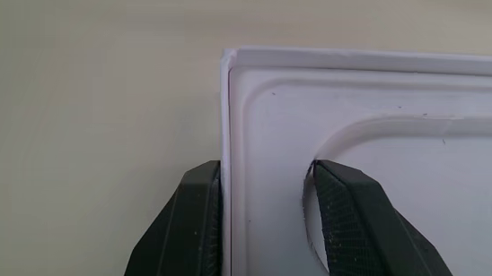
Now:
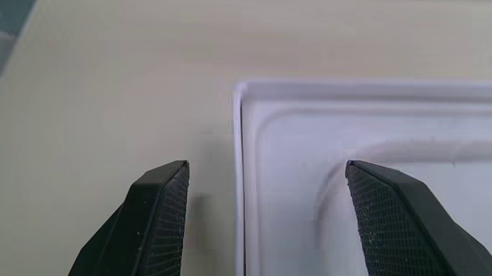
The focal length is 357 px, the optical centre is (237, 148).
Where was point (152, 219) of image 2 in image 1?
on the gripper
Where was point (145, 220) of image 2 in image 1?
on the gripper
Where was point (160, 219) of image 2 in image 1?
on the gripper
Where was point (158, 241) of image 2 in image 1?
on the gripper
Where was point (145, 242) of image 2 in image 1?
on the gripper
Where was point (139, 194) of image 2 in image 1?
on the gripper
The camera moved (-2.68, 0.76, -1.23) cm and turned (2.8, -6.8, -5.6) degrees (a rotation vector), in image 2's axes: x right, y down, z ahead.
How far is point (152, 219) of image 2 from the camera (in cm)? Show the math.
In image 1: it moves with the camera, so can't triangulate
Estimated depth ≈ 6.7 cm
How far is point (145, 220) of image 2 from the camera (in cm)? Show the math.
In image 1: it moves with the camera, so can't triangulate
Estimated depth ≈ 6.7 cm
